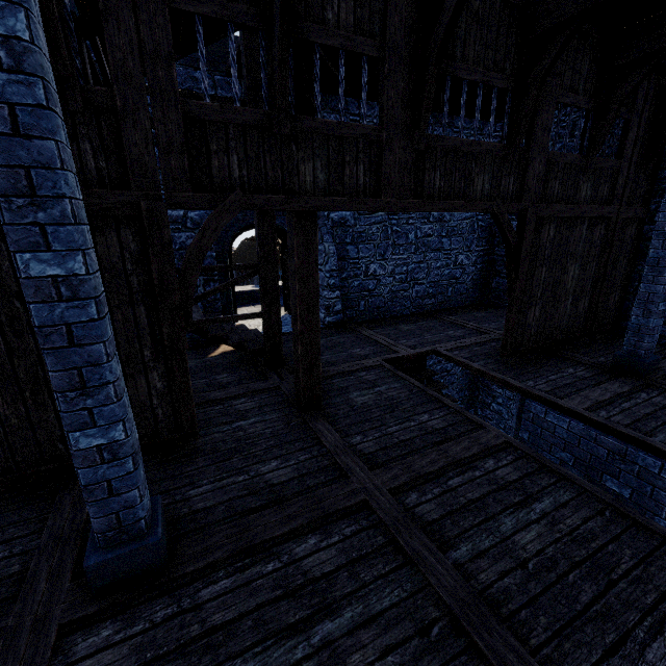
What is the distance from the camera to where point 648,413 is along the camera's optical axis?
17.0ft

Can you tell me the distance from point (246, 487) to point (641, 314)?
7.43 m

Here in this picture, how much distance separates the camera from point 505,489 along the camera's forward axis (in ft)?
12.2

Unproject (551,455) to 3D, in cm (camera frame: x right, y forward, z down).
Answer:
(366, 559, 205)

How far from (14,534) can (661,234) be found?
32.3 ft

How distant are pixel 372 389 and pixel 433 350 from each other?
2.62m

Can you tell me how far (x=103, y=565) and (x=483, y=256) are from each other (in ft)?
41.0

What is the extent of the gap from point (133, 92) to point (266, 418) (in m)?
4.22

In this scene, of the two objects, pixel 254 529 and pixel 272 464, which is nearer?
pixel 254 529

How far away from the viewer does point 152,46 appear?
3170 mm

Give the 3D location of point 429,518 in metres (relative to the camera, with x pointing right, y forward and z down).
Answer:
(0.97, 3.35, 1.87)

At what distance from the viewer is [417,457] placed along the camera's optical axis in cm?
419

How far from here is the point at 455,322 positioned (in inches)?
396

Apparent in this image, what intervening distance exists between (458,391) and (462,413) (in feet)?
28.5

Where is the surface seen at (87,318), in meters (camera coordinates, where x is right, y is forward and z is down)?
(-1.61, 2.19, -0.09)

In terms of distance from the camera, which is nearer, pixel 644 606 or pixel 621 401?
pixel 644 606

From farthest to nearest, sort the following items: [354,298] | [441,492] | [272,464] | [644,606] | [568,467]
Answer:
[354,298] > [568,467] > [272,464] > [441,492] > [644,606]

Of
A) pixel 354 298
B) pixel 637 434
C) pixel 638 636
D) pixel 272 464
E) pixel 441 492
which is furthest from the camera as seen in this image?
pixel 354 298

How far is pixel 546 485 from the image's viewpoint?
376 cm

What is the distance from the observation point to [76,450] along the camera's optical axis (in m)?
2.37

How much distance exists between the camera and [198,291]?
793 cm

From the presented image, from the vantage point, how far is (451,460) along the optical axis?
4.13m

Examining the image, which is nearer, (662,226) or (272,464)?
(272,464)
